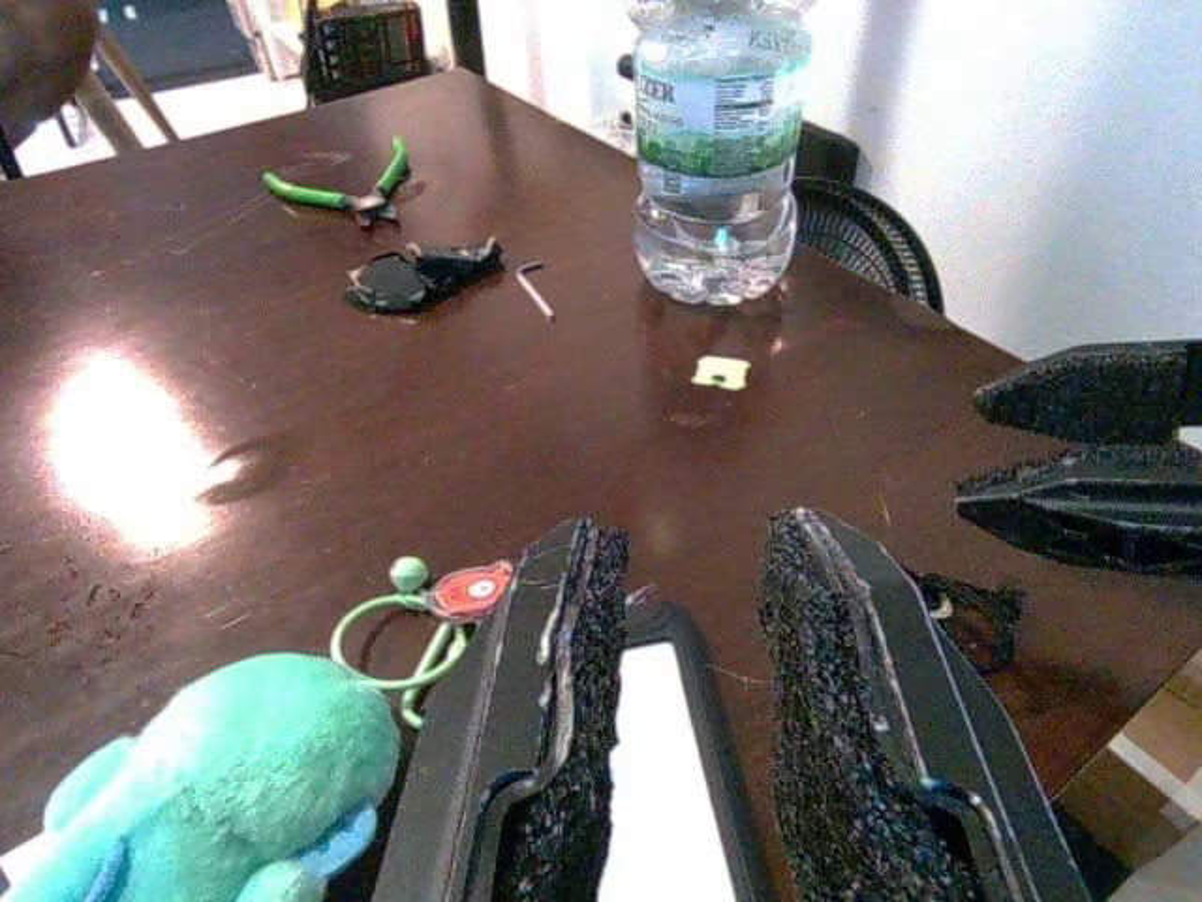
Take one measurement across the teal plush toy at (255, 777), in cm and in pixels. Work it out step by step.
Real size ≈ 8.1 cm
Endpoints: (66, 777), (393, 777)
Apparent size = 393 − 66 = 327 px
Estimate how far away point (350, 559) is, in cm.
27.2
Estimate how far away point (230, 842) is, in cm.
16.1
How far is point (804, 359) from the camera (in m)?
0.350
